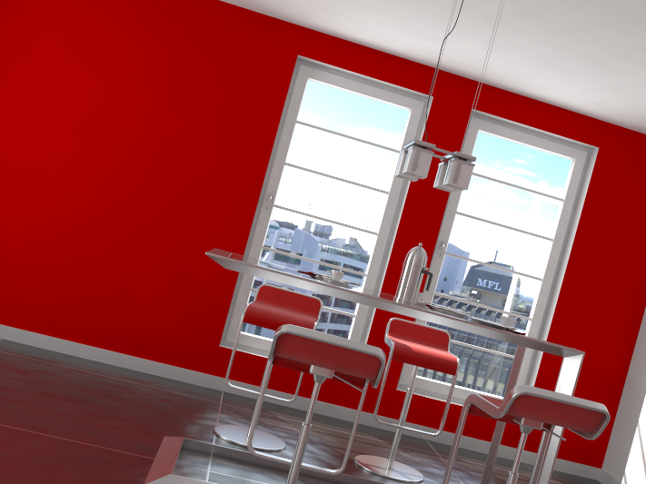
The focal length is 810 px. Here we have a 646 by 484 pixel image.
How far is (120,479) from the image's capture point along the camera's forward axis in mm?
3347

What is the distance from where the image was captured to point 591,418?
114 inches

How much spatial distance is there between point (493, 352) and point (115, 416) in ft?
9.48

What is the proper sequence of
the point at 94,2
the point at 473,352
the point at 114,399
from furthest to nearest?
the point at 473,352, the point at 94,2, the point at 114,399

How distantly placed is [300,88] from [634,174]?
2.55 metres

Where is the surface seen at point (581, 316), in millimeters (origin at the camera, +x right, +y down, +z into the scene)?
(1920, 554, 5881)

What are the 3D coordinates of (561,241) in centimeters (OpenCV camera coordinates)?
(180, -1, 597)

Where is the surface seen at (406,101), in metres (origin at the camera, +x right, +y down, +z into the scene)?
(0.61, -1.02, 5.85)

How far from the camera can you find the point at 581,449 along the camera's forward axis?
589 cm

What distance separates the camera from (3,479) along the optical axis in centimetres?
304

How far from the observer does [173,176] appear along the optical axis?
5.61 m

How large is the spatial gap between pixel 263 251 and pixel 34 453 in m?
2.64

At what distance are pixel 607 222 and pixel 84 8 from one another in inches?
157

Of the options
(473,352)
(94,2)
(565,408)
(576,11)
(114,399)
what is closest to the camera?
(565,408)

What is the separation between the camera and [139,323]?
5603 millimetres

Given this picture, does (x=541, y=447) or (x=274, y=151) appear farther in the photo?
(x=274, y=151)

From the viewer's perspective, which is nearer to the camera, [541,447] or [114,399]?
[541,447]

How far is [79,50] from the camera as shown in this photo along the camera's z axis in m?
5.55

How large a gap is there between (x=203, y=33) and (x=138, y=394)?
2.47 metres

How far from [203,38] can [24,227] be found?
1.75 m

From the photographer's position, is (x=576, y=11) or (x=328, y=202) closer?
(x=576, y=11)

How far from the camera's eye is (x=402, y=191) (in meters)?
5.88

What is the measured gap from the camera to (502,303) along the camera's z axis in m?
5.95
